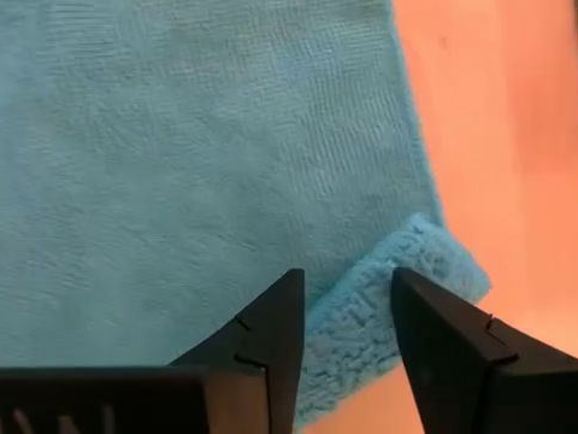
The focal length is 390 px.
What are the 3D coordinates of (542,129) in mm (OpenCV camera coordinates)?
(103, -35, 152)

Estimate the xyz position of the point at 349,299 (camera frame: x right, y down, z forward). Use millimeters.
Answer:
(17, 23, 110)

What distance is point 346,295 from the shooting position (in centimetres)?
11.1

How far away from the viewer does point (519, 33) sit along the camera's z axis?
150mm

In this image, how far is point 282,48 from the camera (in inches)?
4.75

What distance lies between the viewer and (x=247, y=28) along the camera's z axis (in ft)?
0.39

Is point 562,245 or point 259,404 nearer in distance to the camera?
point 259,404

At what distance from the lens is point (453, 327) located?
2.76 inches

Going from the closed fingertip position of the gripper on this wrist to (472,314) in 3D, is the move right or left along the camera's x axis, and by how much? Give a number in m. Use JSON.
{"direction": "right", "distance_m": 0.021}

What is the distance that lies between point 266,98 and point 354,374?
8.6 centimetres

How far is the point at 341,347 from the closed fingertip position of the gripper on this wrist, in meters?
0.02

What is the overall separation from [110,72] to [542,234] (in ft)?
0.53

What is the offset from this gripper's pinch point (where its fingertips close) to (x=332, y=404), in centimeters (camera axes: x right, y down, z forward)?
(-0.3, 3.4, 0.3)

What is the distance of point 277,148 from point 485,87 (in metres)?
0.09

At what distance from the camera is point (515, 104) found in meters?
0.15

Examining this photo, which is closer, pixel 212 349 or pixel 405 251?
pixel 212 349

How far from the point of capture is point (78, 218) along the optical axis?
103 mm

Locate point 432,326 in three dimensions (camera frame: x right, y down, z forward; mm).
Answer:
(30, 22, 78)

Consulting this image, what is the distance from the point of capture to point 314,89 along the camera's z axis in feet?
0.40

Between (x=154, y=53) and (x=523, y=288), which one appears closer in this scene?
(x=154, y=53)

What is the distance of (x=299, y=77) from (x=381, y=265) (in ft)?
0.21

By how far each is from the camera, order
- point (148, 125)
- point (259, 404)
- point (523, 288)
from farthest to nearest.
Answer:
point (523, 288) > point (148, 125) > point (259, 404)

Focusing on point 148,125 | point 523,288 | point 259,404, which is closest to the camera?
point 259,404

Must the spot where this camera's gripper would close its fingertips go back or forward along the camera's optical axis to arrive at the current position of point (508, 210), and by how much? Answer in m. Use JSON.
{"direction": "forward", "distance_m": 0.035}

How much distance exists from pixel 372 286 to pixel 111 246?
2.83 inches

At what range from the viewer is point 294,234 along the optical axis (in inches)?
4.66

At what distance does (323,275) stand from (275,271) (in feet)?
0.05
